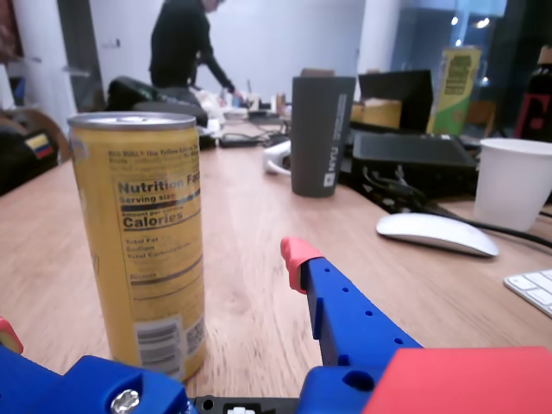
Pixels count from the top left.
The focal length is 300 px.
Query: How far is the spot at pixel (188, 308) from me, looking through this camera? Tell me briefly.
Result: 0.145 m, roughly.
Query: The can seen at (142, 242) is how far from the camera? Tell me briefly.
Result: Somewhere near 0.123 m.
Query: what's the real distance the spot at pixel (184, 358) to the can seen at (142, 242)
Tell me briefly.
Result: I'd say 0.069 m.
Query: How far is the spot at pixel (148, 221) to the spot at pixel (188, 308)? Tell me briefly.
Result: They're about 0.050 m apart.
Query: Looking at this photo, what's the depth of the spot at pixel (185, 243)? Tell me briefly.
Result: Its depth is about 0.133 m.
